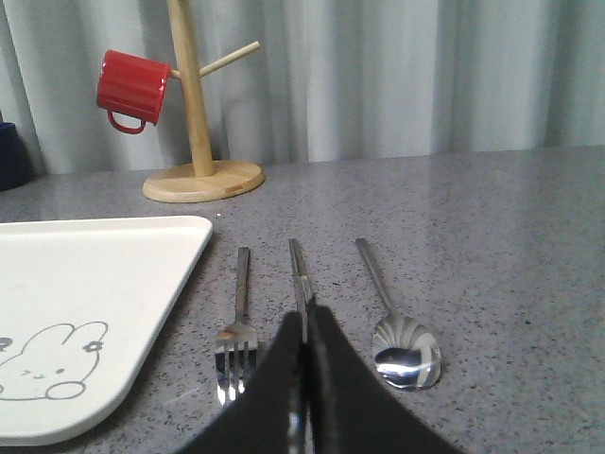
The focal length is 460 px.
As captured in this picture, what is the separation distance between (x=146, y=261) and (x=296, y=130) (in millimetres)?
334

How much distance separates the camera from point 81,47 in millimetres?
644

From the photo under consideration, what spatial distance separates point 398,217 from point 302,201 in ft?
0.359

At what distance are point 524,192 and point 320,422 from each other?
0.479 m

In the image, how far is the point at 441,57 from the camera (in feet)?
1.993

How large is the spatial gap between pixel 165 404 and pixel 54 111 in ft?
1.840

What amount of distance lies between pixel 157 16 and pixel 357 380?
62.7 cm

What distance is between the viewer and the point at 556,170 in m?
0.559

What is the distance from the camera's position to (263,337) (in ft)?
0.941

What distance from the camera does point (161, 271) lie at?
371mm

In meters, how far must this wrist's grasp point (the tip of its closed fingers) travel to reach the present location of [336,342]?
0.024

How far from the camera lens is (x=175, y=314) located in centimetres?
31.5

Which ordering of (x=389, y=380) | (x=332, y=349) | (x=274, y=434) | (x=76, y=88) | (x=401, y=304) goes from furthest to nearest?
(x=76, y=88) → (x=401, y=304) → (x=389, y=380) → (x=332, y=349) → (x=274, y=434)

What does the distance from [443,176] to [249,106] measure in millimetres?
274

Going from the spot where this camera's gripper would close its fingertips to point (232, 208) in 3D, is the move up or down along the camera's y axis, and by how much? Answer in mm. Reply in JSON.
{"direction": "up", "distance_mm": 40}

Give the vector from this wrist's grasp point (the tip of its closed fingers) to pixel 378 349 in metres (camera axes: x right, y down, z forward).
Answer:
(0.041, 0.043, 0.145)

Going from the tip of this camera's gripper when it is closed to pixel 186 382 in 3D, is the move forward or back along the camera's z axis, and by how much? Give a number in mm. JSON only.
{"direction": "forward", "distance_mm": 136}

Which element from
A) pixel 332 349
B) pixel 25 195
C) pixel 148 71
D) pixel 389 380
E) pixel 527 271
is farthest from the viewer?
pixel 25 195

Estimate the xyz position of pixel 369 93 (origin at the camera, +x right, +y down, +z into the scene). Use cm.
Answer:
(9.5, -16.8, 63.6)

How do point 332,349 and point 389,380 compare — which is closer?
point 332,349

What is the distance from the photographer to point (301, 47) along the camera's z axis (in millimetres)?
605

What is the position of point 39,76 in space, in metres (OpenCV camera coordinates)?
(-0.355, -0.191, 0.640)

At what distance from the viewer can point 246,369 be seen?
245mm

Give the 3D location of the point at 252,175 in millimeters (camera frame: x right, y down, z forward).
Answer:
(-57, -50, 570)

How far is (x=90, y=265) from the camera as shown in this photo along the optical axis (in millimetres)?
388

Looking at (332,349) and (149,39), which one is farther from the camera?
(149,39)

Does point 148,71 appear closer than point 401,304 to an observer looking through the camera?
No
